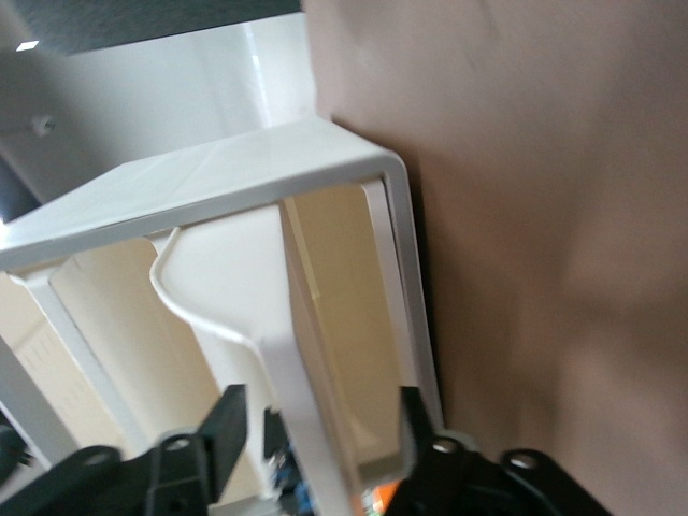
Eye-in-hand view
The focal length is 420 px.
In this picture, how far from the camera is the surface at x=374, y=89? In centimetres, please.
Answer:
31.5
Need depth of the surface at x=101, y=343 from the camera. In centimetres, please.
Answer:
26.8
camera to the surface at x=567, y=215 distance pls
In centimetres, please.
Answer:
12.7
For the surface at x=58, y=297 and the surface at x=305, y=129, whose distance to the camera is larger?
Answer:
surface at x=305, y=129
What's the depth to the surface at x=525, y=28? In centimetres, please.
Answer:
12.6
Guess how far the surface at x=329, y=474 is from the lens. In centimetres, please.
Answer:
18.0
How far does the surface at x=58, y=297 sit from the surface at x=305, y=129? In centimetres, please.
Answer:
30.1
